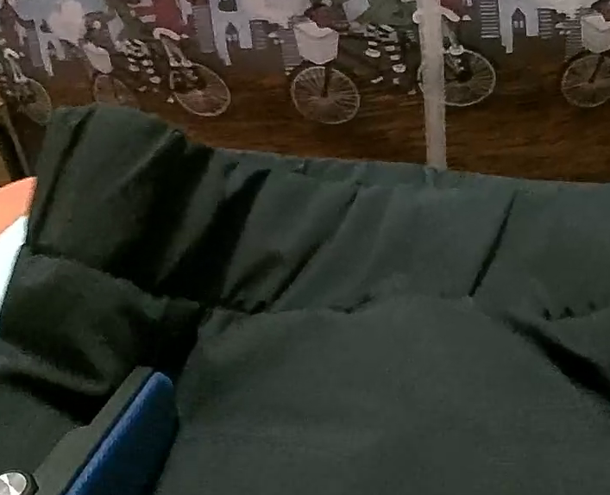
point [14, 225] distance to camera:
262 mm.
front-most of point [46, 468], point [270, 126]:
Point [46, 468].
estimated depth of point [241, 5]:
636 mm.
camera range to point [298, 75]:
683 mm.
